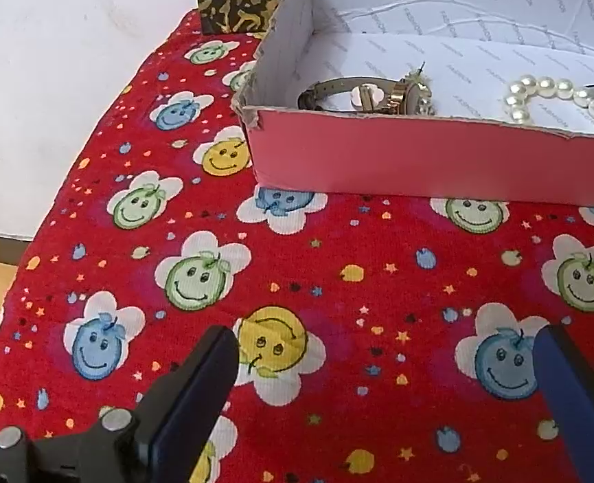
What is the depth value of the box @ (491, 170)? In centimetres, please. 16 centimetres
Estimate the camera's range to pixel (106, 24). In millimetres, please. 376 millimetres
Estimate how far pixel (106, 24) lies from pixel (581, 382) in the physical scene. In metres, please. 0.48 metres
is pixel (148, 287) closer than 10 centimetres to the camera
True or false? false
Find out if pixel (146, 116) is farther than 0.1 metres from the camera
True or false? true
